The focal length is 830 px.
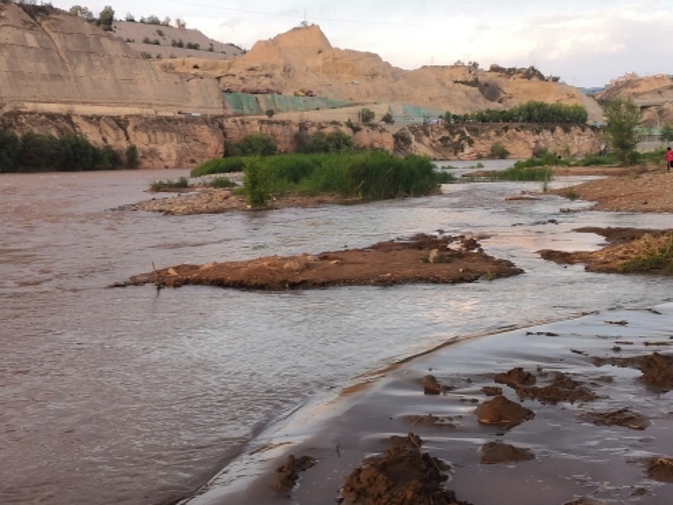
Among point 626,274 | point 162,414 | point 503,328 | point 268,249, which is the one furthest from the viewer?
point 268,249

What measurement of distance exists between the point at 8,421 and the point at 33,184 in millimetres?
43692

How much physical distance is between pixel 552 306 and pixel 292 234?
11.0 meters

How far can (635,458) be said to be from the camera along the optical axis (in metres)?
4.66

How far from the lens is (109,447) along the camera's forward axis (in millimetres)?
5769

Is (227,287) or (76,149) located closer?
(227,287)

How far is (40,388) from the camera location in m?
7.40

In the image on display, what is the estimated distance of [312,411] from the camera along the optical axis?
20.6 feet

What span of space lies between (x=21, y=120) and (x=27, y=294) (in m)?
57.5

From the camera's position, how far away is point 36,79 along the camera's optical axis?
244ft

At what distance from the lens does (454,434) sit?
5.33m

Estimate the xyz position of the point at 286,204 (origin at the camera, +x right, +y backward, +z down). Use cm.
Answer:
(-173, -2953, -171)

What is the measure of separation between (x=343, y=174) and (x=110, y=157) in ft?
135

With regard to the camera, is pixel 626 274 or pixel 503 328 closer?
pixel 503 328

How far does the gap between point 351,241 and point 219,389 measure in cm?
1135

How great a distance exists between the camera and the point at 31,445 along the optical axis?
19.4 ft

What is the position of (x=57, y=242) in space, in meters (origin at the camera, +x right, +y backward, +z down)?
(-6.33, -19.77, -0.27)

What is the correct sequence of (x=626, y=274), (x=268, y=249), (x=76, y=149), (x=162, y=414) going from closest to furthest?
(x=162, y=414) → (x=626, y=274) → (x=268, y=249) → (x=76, y=149)

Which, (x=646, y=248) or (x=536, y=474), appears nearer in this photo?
(x=536, y=474)

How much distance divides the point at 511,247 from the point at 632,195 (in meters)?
11.6

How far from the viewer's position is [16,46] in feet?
242

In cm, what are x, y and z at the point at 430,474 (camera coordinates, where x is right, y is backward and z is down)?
(51, -455, 118)

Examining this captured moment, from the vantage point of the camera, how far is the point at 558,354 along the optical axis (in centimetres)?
730
